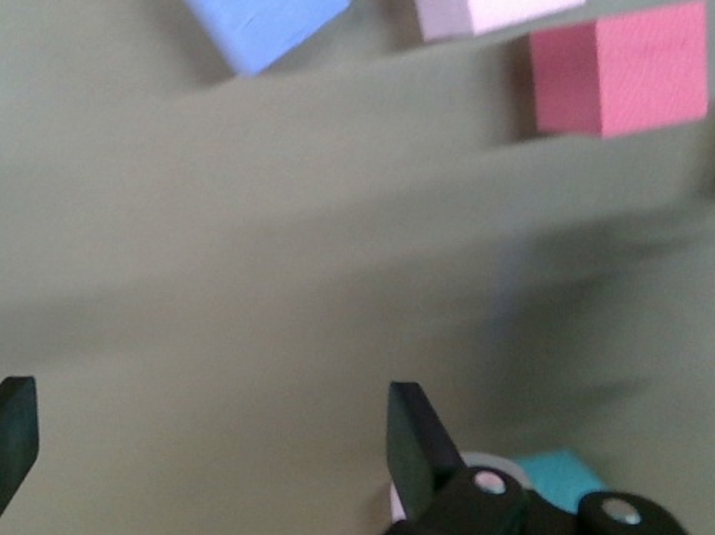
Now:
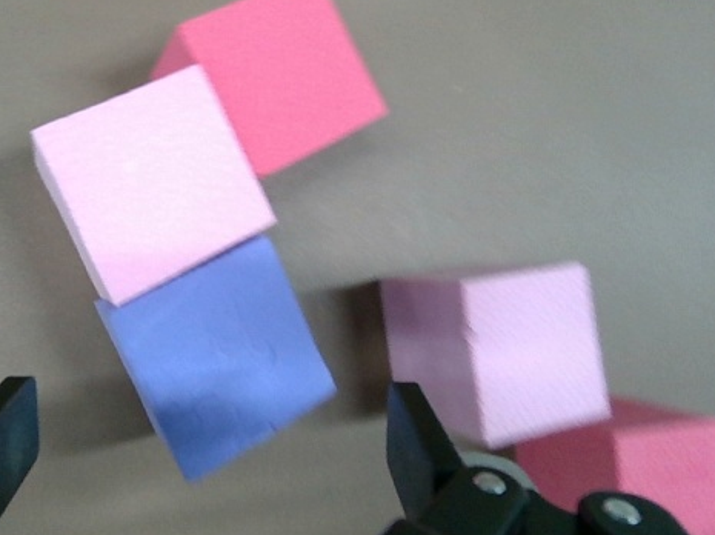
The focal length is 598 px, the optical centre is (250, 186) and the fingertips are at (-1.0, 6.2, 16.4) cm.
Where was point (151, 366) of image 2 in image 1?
[215, 2]
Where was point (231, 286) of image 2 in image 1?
out of view
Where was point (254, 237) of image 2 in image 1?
out of view
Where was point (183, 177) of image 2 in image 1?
out of view
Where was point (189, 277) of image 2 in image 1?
out of view
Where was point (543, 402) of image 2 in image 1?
out of view
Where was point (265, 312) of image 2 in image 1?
out of view
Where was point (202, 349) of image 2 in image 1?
out of view
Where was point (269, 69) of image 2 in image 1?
out of view
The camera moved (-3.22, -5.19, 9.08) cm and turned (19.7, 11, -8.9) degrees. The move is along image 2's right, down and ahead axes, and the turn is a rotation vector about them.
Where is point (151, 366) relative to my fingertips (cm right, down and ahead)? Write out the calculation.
Same point in image 1: (215, 2)
Lens distortion: small
With the camera's turn undone = (215, 2) rotated by (-19.7, -11, 8.9) degrees = (114, 199)
Shift in y = 199 − 366 = -167 px
Pixels from centre = 199 − 186 = 13 px
Depth = (focal length × move down − pixels from centre × move ahead) ÷ shift = (598 × (-5.19) − 13 × 9.08) ÷ (-167) = (-3103.62 − 118.04) ÷ (-167) = -3221.66 ÷ (-167) = 19.3 cm
Right of the camera = (x − centre x) × depth ÷ focal length = (151 − 250) × 19.3 ÷ 598 = -3.2 cm
Down from the camera = (y − centre y) × depth ÷ focal length = (366 − 186) × 19.3 ÷ 598 = 5.8 cm
Offset = (right, down, depth) − fingertips = (-3.2, 5.8, 19.3) − (-1.0, 6.2, 16.4) = (-2.2, -0.4, 2.9) cm
Between the fingers? no
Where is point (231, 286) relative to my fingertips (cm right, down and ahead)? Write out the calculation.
Same point in image 1: out of view, so can't triangulate
Depth ≈ 19.9 cm
Right of the camera = (x − centre x) × depth ÷ focal length = (231 − 250) × 19.9 ÷ 598 = -0.6 cm
Down from the camera = (y − centre y) × depth ÷ focal length = (286 − 186) × 19.9 ÷ 598 = 3.3 cm
Offset = (right, down, depth) − fingertips = (-0.6, 3.3, 19.9) − (-1.0, 6.2, 16.4) = (0.4, -2.9, 3.5) cm
Between the fingers? no
